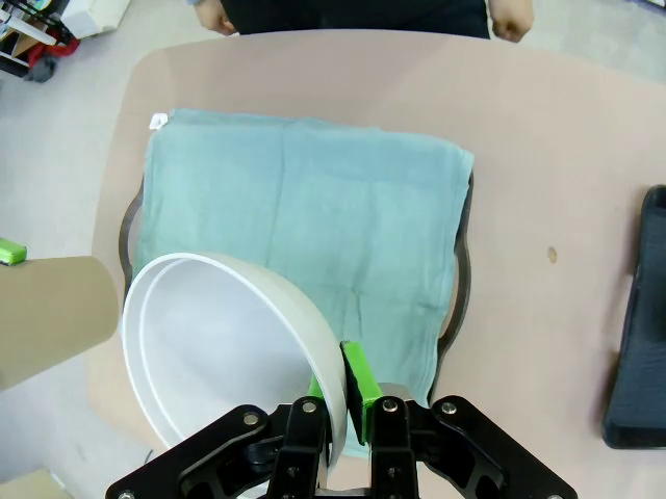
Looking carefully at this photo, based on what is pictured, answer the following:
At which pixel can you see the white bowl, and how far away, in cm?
(224, 348), 17.4 cm

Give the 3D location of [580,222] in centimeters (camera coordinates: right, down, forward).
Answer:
(25.3, -3.6, 33.7)

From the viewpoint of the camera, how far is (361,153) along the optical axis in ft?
1.239

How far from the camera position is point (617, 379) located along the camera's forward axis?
30.1 cm

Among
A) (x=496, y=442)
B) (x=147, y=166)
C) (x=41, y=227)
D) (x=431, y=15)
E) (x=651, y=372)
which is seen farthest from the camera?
(x=41, y=227)

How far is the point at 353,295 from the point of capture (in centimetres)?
38.2

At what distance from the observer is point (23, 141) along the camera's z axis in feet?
6.132

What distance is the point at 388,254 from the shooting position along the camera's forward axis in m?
0.377

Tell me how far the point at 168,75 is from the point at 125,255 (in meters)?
0.269

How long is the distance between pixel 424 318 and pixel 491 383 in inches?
4.06

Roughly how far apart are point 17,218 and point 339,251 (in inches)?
101.15

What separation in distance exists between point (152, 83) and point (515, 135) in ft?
1.646

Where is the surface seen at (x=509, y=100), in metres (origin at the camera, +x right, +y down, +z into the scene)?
(0.188, -0.172, 0.359)

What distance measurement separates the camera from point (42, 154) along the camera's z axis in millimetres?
1778

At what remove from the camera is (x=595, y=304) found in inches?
12.99

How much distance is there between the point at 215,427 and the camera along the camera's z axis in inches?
3.75

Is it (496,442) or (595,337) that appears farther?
(595,337)

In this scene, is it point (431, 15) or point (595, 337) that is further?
point (431, 15)
